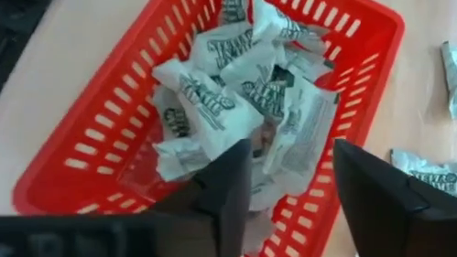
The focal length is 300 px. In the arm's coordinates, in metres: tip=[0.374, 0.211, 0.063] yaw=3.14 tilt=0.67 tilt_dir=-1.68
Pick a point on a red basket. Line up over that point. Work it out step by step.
Red basket: at (91, 175)
Spot straight below the gripper: (286, 166)
Gap right in the picture ≈ -0.091 m
Gap up in the picture ≈ -0.005 m
Picture right, in the arm's axes = (cos(yaw), sin(yaw)) = (cos(3.14), sin(3.14)) = (-1.000, 0.002)
Picture up, in the arm's axes = (-sin(yaw), cos(yaw)) = (-0.002, -1.000)
Move = gap right × picture right + gap up × picture up = -0.091 × (-1.000, 0.002) + (-0.005) × (-0.002, -1.000) = (0.091, 0.005) m
New position = tip + move = (0.374, 0.211) + (0.091, 0.005) = (0.465, 0.216) m
Length of the move = √(0.091² + 0.005²) = 0.091 m
Lined up to begin with (within 0.02 m)? 0.091 ≥ 0.02, so no
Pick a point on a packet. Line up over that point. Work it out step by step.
Packet: at (444, 176)
Spot straight below the gripper: (286, 166)
Gap right in the picture ≈ 0.105 m
Gap up in the picture ≈ -0.001 m
Picture right, in the arm's axes = (cos(yaw), sin(yaw)) = (cos(3.14), sin(3.14)) = (-1.000, 0.002)
Picture up, in the arm's axes = (-sin(yaw), cos(yaw)) = (-0.002, -1.000)
Move = gap right × picture right + gap up × picture up = 0.105 × (-1.000, 0.002) + (-0.001) × (-0.002, -1.000) = (-0.105, 0.001) m
New position = tip + move = (0.374, 0.211) + (-0.105, 0.001) = (0.269, 0.212) m
Length of the move = √((-0.105)² + 0.001²) = 0.105 m
Lined up to begin with (within 0.02 m)? 0.105 ≥ 0.02, so no
